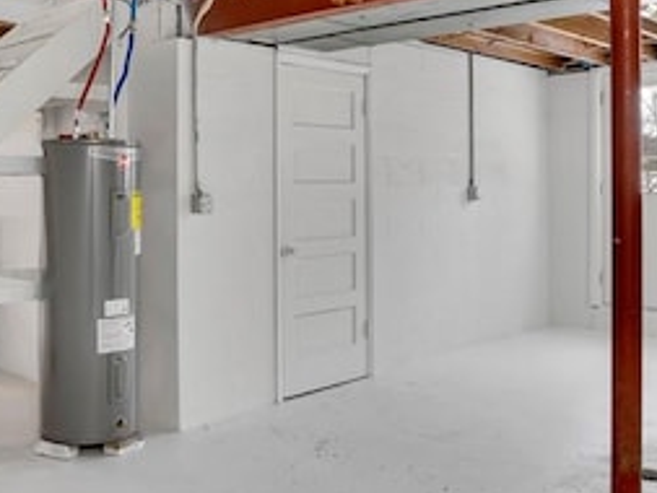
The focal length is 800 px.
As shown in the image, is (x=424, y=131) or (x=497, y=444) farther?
(x=424, y=131)

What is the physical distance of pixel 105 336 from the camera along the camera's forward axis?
3657 mm

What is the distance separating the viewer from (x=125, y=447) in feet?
12.3

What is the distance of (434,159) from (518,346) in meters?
1.59

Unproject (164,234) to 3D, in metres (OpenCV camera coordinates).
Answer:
(-0.85, -0.06, 4.08)

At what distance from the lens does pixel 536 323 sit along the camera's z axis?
713 centimetres

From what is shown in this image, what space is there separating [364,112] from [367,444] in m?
2.20

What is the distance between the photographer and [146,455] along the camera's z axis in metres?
3.72

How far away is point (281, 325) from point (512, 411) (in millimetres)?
1347

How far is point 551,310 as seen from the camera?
7301 millimetres

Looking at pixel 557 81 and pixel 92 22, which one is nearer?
pixel 92 22

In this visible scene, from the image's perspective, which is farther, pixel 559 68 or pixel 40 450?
pixel 559 68

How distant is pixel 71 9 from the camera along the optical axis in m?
3.98

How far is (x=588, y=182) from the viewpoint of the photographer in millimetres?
7097

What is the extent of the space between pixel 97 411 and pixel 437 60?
3603mm

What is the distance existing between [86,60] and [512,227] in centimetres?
410

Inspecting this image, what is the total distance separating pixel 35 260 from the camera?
5226 millimetres

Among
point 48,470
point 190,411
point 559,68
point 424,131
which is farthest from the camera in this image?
point 559,68

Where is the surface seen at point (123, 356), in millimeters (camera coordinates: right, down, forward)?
(-966, 510, 3733)

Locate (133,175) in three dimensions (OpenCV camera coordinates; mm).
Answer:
(-944, -347, 3788)

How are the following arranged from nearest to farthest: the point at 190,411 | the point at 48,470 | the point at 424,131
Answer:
the point at 48,470 < the point at 190,411 < the point at 424,131

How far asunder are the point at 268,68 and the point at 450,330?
8.45 feet

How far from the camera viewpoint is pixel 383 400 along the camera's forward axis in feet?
15.5
